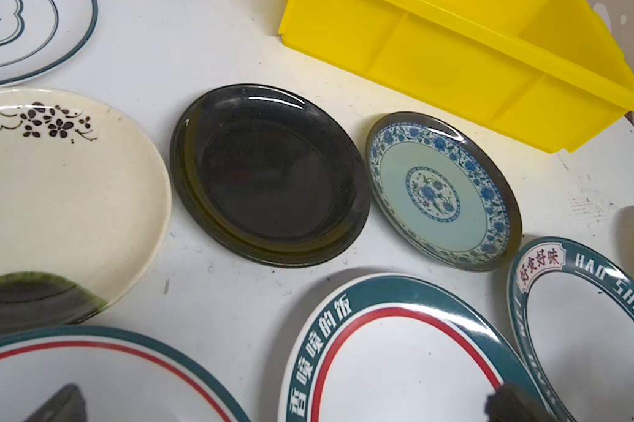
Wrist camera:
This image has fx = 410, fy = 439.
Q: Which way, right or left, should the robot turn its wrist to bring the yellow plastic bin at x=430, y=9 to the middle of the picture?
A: right
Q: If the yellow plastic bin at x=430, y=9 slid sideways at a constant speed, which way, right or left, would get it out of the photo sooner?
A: right
